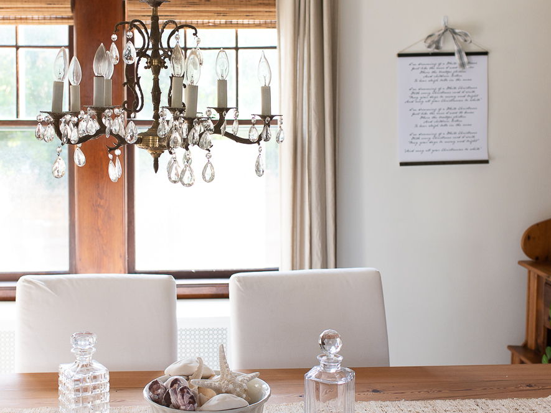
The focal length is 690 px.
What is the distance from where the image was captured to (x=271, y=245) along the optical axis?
313cm

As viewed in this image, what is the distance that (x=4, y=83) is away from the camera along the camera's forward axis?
299cm

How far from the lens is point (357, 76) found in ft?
10.1

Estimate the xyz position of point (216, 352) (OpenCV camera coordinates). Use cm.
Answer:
(-26, 64, 305)

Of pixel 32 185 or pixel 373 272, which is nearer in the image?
pixel 373 272

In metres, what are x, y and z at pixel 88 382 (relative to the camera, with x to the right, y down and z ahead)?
(-0.42, 0.39, 1.53)

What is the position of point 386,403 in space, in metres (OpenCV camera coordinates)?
(0.28, 0.50, 1.80)

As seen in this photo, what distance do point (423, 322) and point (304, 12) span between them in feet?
5.00

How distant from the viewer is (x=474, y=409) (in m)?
1.77

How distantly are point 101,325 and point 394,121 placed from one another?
1.68 meters

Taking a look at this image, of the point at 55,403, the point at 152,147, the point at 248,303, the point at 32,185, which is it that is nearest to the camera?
the point at 152,147

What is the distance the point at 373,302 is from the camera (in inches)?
87.5

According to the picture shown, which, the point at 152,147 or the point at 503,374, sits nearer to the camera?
the point at 152,147

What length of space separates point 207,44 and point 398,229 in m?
1.22

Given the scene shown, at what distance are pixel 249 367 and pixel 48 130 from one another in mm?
1037

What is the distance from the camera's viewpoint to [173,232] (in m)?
3.20

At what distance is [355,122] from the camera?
3.11m

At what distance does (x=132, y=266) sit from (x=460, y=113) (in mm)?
1658

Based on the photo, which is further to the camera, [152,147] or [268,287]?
[268,287]

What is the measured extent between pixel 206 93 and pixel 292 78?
0.46m

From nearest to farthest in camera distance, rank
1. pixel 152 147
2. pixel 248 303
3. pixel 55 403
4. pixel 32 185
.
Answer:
pixel 152 147
pixel 55 403
pixel 248 303
pixel 32 185

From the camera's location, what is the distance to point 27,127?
9.85ft

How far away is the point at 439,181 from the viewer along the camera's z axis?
3208 millimetres
